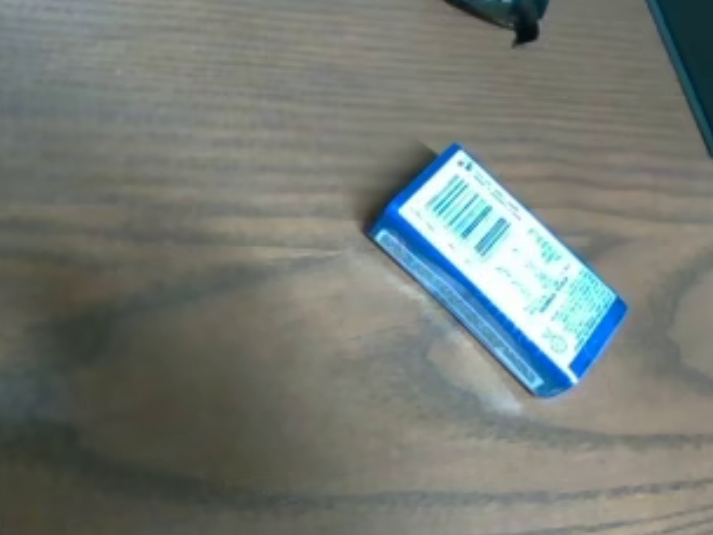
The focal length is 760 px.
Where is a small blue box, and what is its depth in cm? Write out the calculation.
Pixel: (460, 233)
Endpoints: (410, 185), (592, 361)
Apparent size = sqrt((592 - 410)^2 + (361 - 185)^2) = 253 px
Physical size ≈ 7.5 cm
Distance from the camera = focal length * physical size / apparent size = 760 * 7.5 / 253 = 22.5 cm
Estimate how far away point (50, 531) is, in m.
0.182
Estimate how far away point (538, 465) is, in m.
0.232
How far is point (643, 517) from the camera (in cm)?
23.7
